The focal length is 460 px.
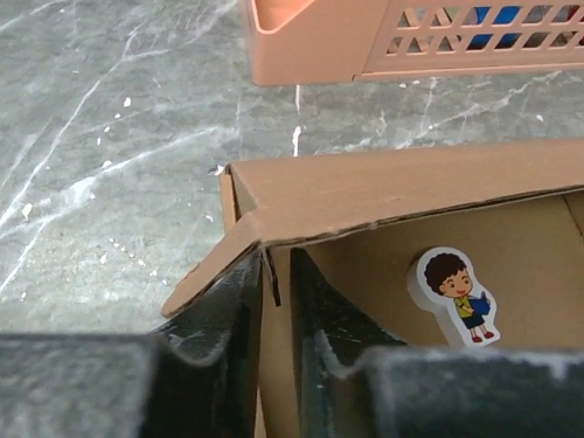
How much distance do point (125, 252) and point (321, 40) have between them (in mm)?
158

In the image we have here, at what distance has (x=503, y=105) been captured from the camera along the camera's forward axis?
0.30 m

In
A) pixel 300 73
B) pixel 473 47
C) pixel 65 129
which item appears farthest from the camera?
pixel 473 47

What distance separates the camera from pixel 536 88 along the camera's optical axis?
1.028ft

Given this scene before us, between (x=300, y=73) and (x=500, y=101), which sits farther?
(x=500, y=101)

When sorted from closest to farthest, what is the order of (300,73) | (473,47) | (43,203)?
(43,203) → (300,73) → (473,47)

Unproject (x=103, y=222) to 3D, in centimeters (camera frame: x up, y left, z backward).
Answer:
(-0.2, 9.6, -23.0)

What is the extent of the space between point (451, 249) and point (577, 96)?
0.584 feet

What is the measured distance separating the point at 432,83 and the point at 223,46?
0.14m

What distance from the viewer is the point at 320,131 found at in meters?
0.27

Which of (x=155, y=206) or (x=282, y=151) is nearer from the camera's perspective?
(x=155, y=206)

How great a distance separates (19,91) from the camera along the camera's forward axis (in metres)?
0.26

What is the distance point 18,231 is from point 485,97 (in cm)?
28.9

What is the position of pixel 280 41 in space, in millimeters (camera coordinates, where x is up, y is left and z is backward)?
(99, 6, -253)

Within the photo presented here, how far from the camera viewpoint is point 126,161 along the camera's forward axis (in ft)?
0.81

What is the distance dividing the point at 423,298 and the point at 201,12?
9.19 inches

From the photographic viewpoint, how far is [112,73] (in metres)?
0.27

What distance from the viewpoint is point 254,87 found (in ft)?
0.93

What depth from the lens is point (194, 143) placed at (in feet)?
0.85

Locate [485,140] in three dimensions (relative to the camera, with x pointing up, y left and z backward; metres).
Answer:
(0.049, -0.121, -0.287)

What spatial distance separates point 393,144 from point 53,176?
0.19m

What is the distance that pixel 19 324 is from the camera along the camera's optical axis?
0.668ft
